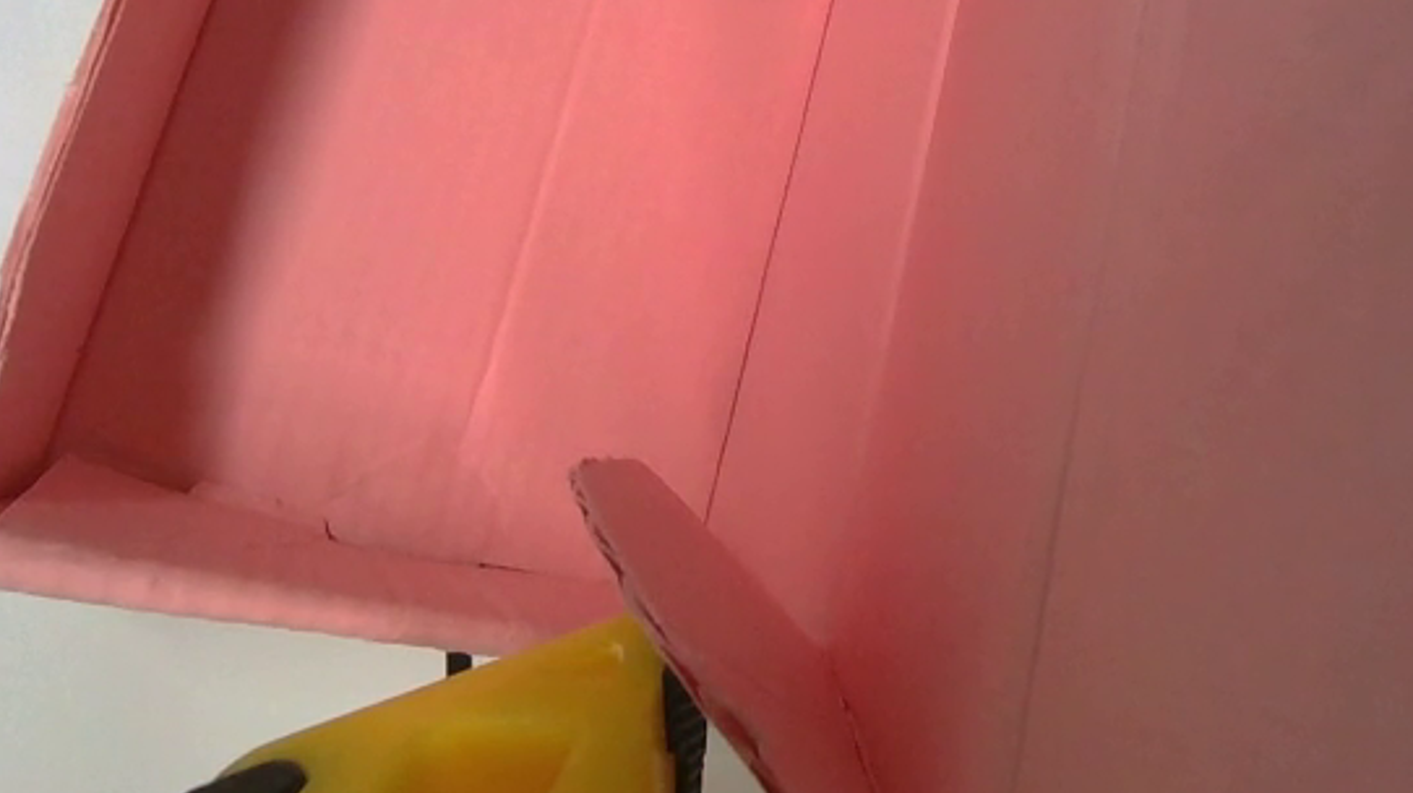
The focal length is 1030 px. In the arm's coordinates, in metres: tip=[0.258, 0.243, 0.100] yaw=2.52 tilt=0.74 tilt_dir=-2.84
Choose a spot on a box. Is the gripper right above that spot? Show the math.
Box: pixel (689, 165)
Going straight down, the gripper lands at: (559, 544)
Offset right in the picture ≈ 0.023 m
Offset up in the picture ≈ 0.064 m
Picture right, in the arm's axes = (cos(yaw), sin(yaw)) = (cos(2.52), sin(2.52)) = (-0.813, 0.582)
Picture up, in the arm's axes = (-sin(yaw), cos(yaw)) = (-0.582, -0.813)
Move = offset right × picture right + offset up × picture up = 0.023 × (-0.813, 0.582) + 0.064 × (-0.582, -0.813) = (-0.056, -0.039) m
New position = tip + move = (0.258, 0.243) + (-0.056, -0.039) = (0.202, 0.204) m
Length of the move = √((-0.056)² + (-0.039)²) = 0.068 m
Lined up (within 0.02 m)? 0.068 ≥ 0.02, so no
